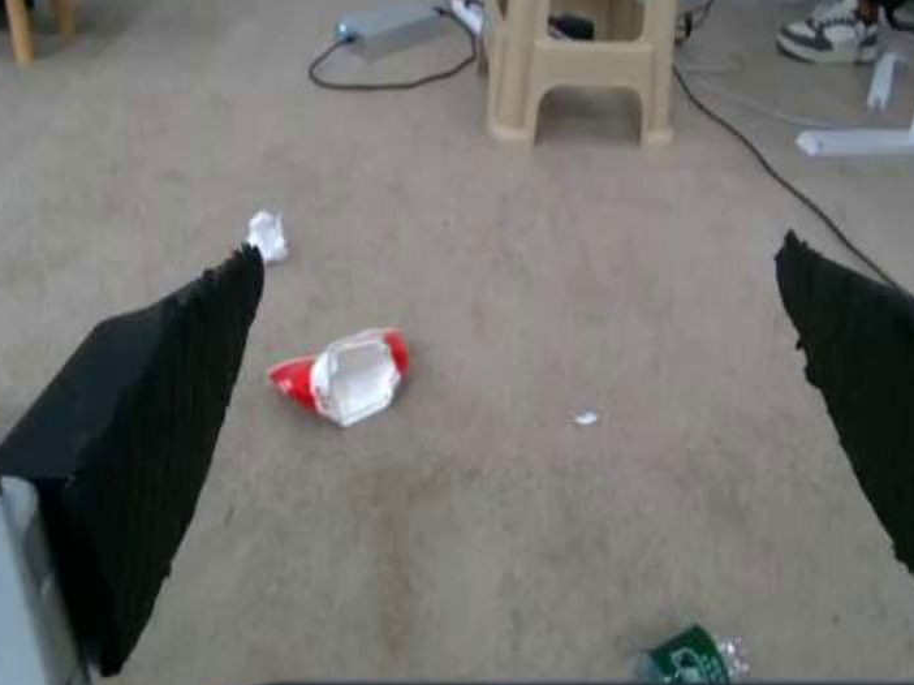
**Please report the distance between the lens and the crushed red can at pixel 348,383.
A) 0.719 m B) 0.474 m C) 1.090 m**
A

